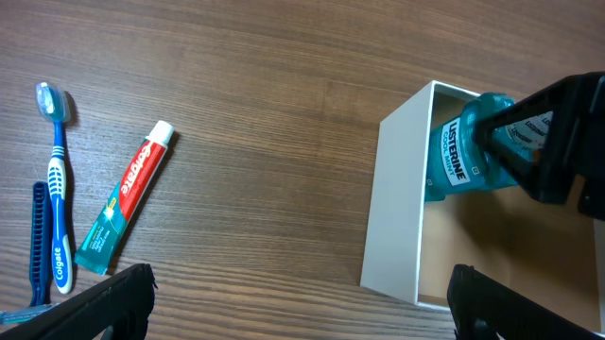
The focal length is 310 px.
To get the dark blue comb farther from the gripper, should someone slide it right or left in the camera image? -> left
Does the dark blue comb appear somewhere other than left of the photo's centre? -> no
